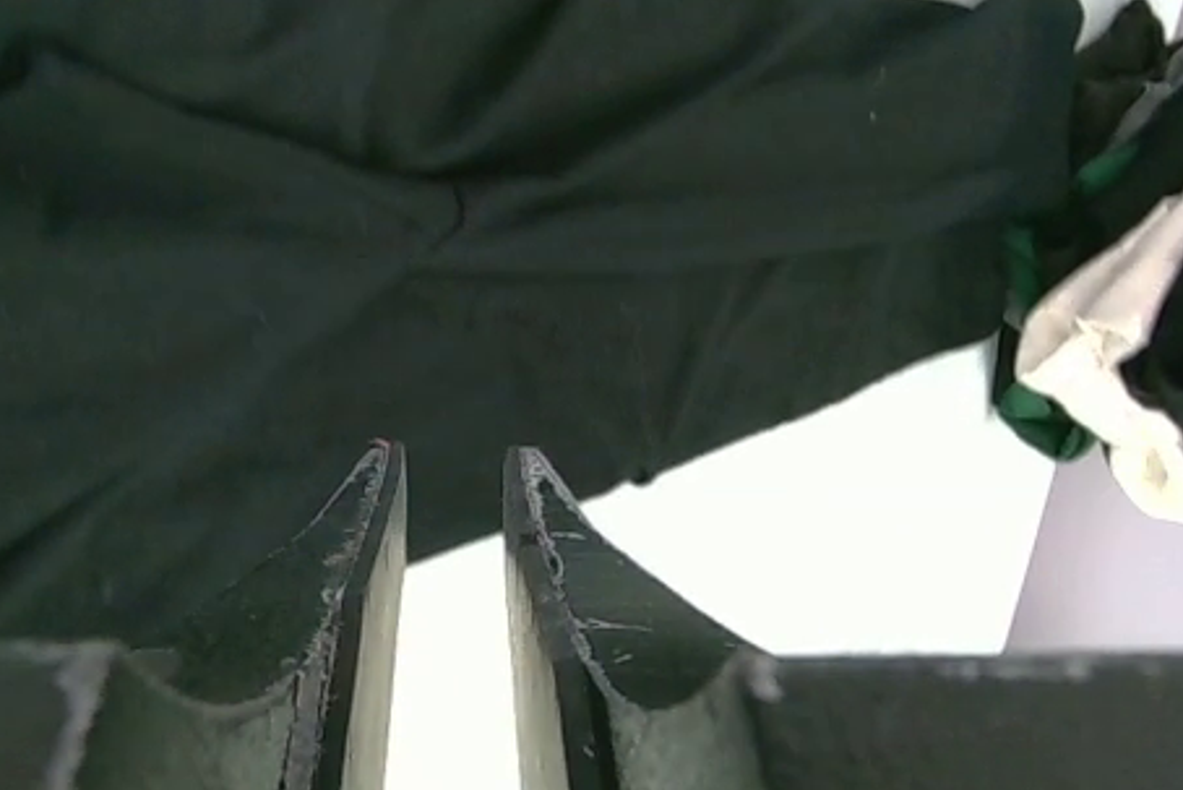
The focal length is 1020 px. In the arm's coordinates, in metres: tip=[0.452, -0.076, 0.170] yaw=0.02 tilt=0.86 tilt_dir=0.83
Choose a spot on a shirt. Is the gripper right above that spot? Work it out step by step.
Shirt: at (142, 238)
Spot straight below the gripper: (124, 303)
Offset right in the image ≈ 0.005 m
Offset up in the image ≈ 0.015 m
Image right, in the arm's axes = (cos(yaw), sin(yaw)) = (cos(0.02), sin(0.02)) = (1.000, 0.020)
Image up, in the arm's axes = (-sin(yaw), cos(yaw)) = (-0.020, 1.000)
Move = offset right × image right + offset up × image up = 0.005 × (1.000, 0.020) + 0.015 × (-0.020, 1.000) = (0.005, 0.015) m
Target = tip + move = (0.452, -0.076) + (0.005, 0.015) = (0.457, -0.061) m
Distance to move = √(0.005² + 0.015²) = 0.016 m
Lined up (within 0.02 m)? 0.016 < 0.02, so yes
